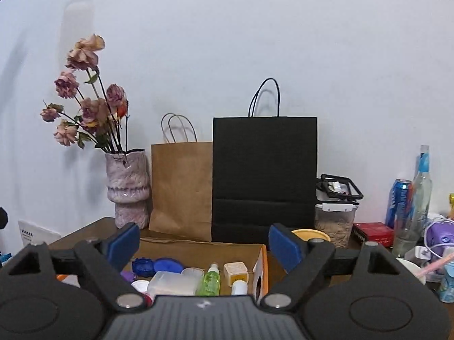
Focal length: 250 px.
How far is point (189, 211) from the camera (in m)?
0.686
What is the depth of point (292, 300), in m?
0.055
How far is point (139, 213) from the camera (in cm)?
74.1
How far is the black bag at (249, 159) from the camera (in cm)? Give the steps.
Actual size ≈ 24.8 cm
Edge pixels: (212, 159), (316, 161)
Size in pixels = sqrt((316 - 212)^2 + (161 - 159)^2) = 104 px
Distance = focal length * actual size / size in pixels = 250 * 24.8 / 104 = 59.6 cm
